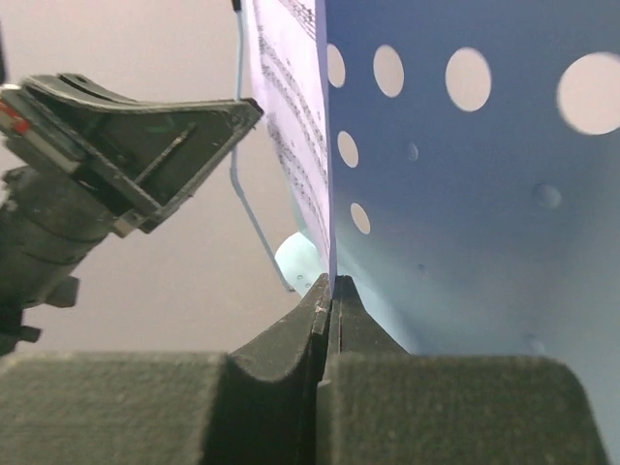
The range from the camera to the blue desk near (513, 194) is 5.3 inches.
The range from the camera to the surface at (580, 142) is 4.2 inches.
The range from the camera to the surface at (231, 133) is 9.8 inches.
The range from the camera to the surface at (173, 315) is 28.7 inches.
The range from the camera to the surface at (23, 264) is 10.8 inches.
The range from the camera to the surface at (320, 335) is 3.5 inches.
